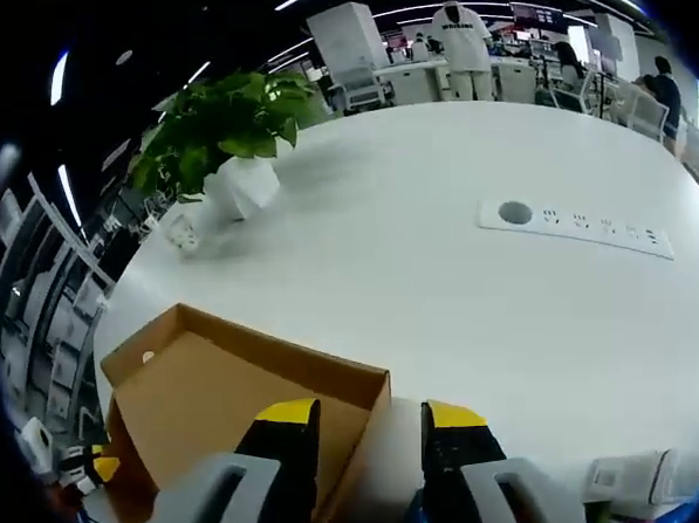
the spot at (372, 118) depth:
67.4 centimetres
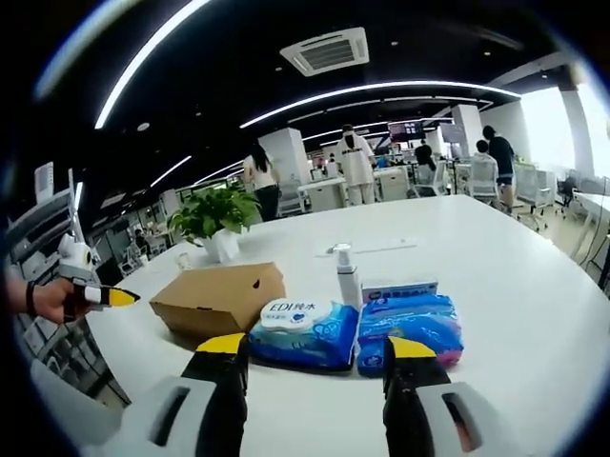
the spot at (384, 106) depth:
453.2 centimetres
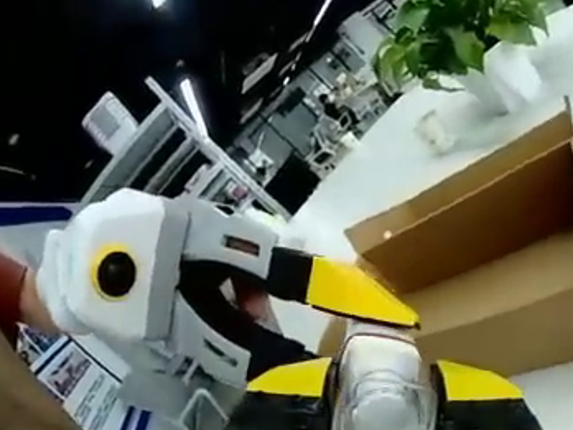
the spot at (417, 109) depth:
119.0 centimetres
